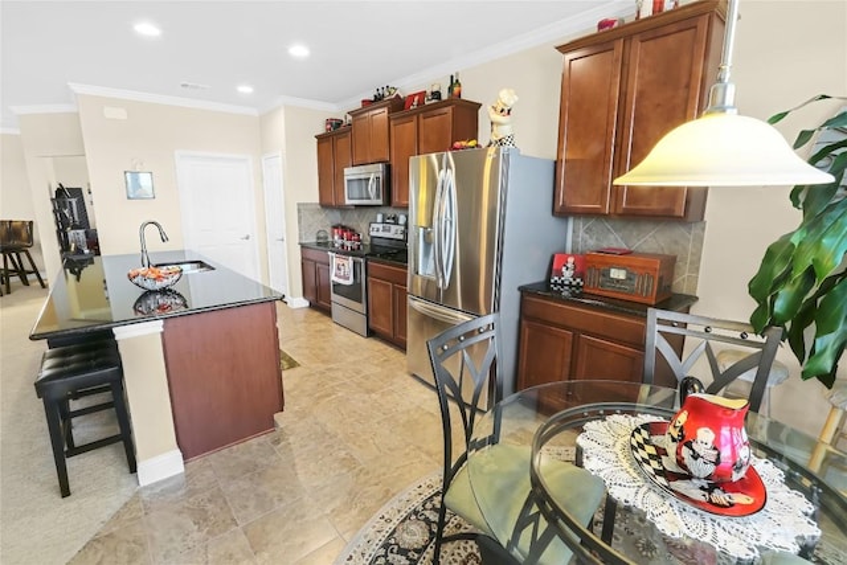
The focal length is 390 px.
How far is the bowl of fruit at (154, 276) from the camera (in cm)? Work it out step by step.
Opposite edges: (127, 276), (182, 275)
True size: about 32.6 cm
Apparent size = sqrt((182 - 127)^2 + (276 - 275)^2) = 55 px
Depth = focal length * true size / apparent size = 390 * 32.6 / 55 = 231.2 cm
